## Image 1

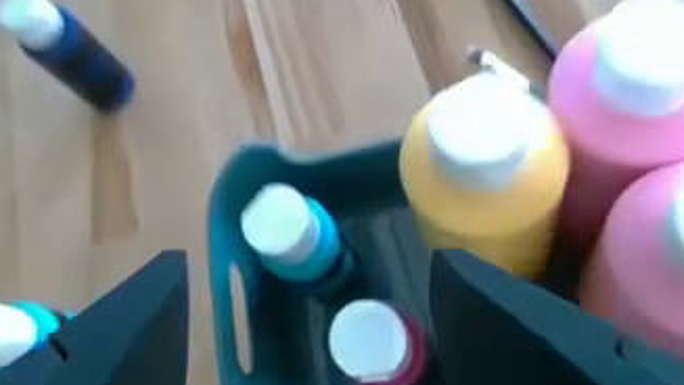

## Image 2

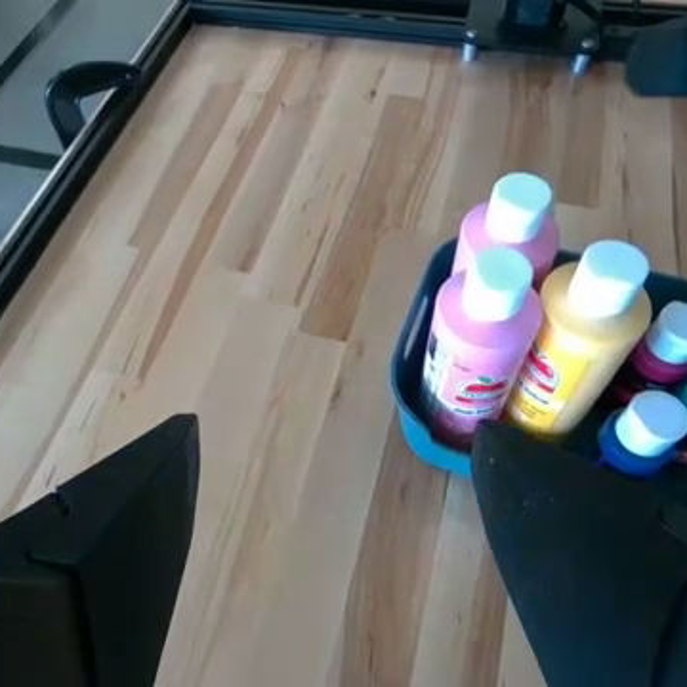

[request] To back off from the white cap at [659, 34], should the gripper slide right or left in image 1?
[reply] left
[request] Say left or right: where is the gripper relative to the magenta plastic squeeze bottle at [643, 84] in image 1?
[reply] left
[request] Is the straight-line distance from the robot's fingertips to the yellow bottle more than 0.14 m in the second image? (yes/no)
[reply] yes
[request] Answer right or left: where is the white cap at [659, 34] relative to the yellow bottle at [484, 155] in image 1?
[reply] right
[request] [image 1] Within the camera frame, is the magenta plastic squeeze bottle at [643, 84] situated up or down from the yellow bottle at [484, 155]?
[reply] up
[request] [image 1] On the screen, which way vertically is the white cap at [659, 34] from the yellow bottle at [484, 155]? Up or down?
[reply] up
